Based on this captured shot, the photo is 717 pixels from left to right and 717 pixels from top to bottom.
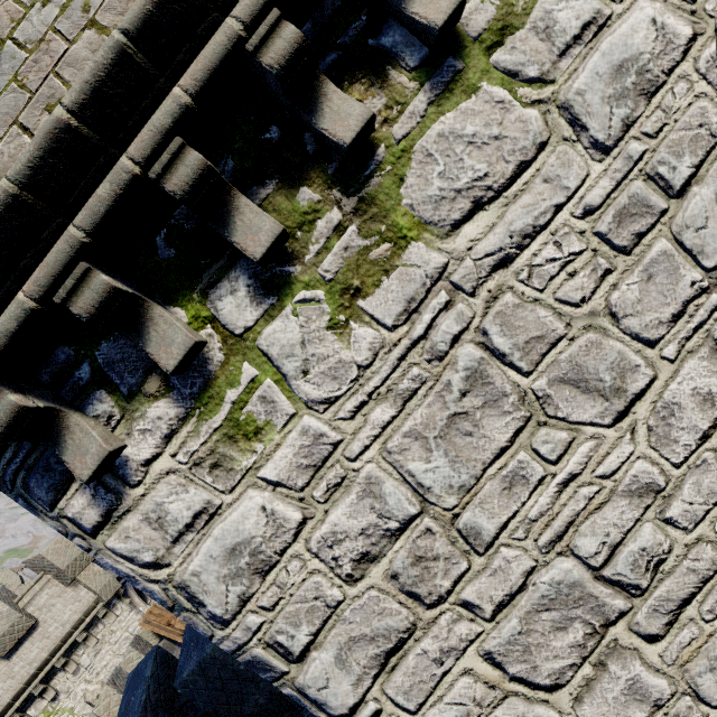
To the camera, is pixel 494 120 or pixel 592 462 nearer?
pixel 494 120

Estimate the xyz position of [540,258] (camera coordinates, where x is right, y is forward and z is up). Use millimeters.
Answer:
(1386, 2729, 763)

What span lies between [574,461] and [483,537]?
3.07 feet

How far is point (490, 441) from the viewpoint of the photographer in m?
2.80

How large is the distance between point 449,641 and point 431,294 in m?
2.78

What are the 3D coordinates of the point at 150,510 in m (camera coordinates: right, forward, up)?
(-1.60, 2.76, -1.17)

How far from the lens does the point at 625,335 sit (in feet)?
9.13

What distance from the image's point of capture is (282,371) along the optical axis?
272 cm

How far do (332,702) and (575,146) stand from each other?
187 inches

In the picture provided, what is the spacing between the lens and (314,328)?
271cm

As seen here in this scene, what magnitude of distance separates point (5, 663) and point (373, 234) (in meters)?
22.8

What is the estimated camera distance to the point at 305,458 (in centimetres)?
277

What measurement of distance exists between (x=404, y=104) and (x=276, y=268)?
5.01 feet

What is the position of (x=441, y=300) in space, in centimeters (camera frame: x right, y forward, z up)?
(63, 273, 44)

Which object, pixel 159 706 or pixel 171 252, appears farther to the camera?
pixel 159 706

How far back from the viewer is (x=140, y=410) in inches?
107

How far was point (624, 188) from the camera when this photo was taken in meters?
2.71

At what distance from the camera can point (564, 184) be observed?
2699 millimetres

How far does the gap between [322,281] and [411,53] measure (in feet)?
5.83

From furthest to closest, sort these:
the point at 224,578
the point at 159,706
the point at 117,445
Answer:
the point at 159,706 → the point at 224,578 → the point at 117,445

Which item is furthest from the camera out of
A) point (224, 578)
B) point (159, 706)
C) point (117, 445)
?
point (159, 706)

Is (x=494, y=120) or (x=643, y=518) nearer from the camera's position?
(x=494, y=120)

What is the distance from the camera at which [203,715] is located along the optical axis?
670 cm
